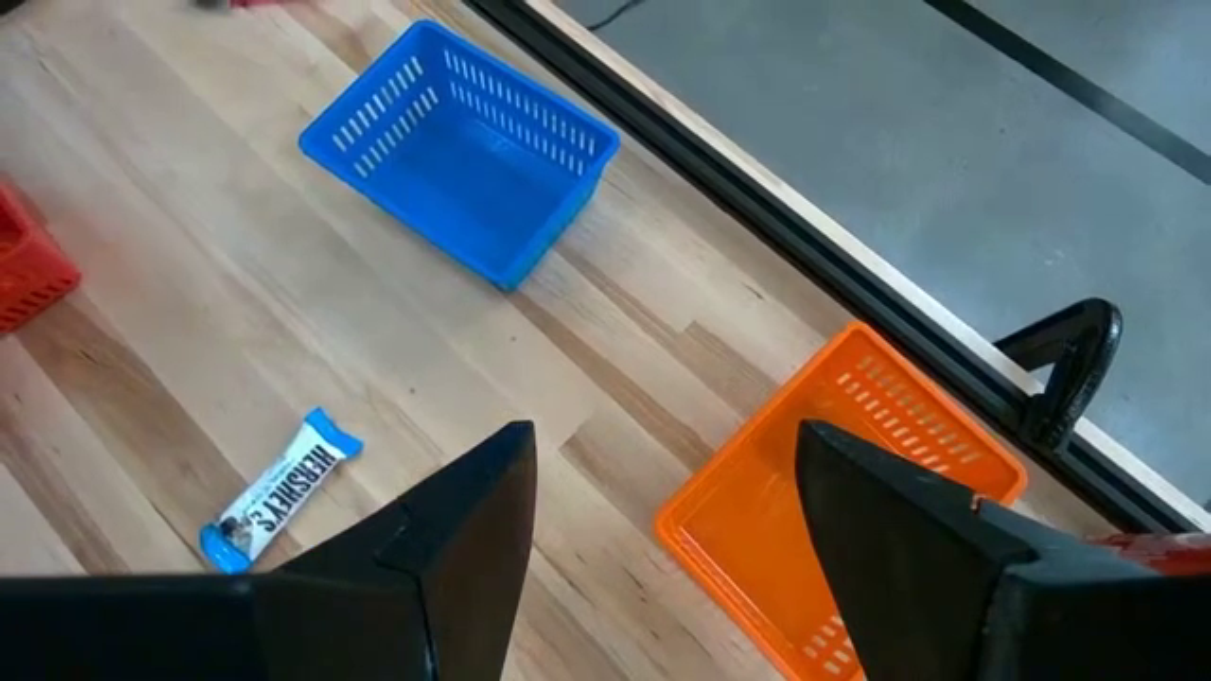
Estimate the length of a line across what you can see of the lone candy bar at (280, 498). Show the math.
True size ~ 2.7 cm
Edge pixels: (259, 477), (296, 513)
Size in pixels = sqrt((296 - 259)**2 + (513 - 477)**2) = 52 px
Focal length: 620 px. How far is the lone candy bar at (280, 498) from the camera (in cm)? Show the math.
Distance from the camera = focal length * true size / size in pixels = 620 * 2.7 / 52 = 32.2 cm
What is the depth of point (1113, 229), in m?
1.39
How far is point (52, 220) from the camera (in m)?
0.39
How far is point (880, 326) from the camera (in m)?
0.38
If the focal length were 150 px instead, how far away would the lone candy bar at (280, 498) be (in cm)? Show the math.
Distance from the camera = focal length * true size / size in pixels = 150 * 2.7 / 52 = 7.8 cm
